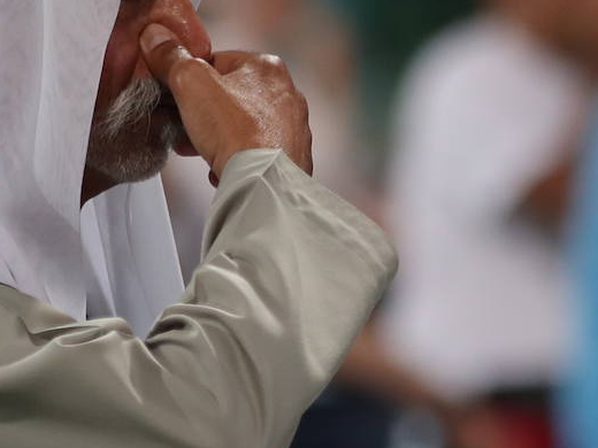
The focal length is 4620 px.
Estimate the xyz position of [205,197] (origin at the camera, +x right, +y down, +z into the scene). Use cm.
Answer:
(-26, -8, 1301)

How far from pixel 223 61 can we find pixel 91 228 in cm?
27

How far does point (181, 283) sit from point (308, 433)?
8.92 metres

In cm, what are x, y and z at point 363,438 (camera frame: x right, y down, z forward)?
(19, 63, 1356)

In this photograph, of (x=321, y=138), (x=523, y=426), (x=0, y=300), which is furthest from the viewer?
(x=321, y=138)

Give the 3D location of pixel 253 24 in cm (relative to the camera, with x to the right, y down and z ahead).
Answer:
(-17, -74, 1721)

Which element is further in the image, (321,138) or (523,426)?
(321,138)

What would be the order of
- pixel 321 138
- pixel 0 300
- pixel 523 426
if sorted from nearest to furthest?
pixel 0 300
pixel 523 426
pixel 321 138

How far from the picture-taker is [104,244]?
14.6 ft

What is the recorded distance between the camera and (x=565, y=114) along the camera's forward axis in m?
13.1

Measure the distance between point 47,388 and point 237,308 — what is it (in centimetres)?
20

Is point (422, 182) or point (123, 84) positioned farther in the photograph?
point (422, 182)

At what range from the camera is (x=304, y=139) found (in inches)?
164

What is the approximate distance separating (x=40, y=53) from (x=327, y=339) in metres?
0.41

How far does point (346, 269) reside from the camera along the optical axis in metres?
3.91

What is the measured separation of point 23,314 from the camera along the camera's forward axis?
3766 millimetres

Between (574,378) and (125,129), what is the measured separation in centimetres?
780

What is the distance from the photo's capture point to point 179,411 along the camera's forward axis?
3623mm

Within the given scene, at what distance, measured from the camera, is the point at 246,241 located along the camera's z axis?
3.83 meters

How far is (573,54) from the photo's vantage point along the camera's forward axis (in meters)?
13.2

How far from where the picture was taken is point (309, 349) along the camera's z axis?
3.77 metres

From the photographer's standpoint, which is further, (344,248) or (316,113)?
(316,113)

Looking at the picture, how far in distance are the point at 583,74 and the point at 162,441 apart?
31.9 feet
